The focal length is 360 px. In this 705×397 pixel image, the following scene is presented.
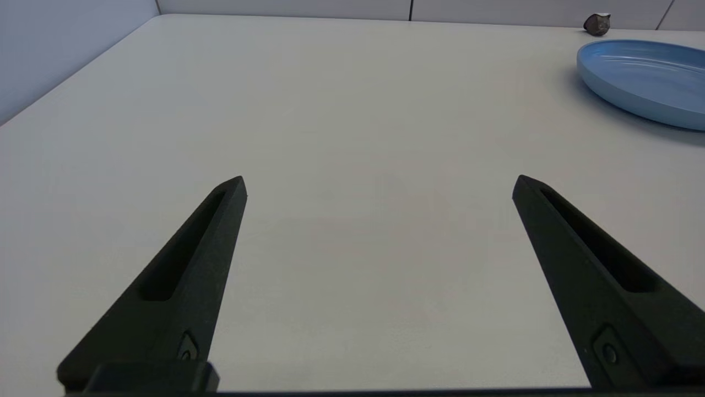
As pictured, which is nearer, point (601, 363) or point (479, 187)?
point (601, 363)

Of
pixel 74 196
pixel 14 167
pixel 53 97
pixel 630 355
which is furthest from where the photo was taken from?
pixel 53 97

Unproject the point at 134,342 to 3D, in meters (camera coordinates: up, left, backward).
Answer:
(-0.025, 0.040, -0.063)

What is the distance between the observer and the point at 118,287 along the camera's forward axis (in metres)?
0.200

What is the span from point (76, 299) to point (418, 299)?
0.623ft

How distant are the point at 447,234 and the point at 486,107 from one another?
195mm

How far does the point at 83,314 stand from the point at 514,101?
409mm

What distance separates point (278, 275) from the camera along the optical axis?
0.689 feet

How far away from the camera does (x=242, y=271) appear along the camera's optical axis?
0.692 feet

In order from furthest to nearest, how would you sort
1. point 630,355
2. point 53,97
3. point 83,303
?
point 53,97
point 83,303
point 630,355

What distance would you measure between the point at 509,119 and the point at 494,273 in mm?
200

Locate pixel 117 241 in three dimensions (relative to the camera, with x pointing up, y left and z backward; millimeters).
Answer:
(-25, 154, -225)

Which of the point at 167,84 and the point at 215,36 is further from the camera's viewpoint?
the point at 215,36

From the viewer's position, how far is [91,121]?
333 millimetres

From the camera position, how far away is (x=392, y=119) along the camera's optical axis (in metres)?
0.347

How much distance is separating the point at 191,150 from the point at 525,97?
34.6cm

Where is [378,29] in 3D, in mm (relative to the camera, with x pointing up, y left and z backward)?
(272, -32, -554)

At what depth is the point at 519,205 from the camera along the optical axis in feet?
0.381

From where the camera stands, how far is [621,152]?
1.033 ft

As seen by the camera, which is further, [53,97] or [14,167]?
[53,97]

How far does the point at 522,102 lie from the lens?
0.382m

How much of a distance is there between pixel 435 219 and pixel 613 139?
216mm

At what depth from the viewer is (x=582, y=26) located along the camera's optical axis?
0.581 meters
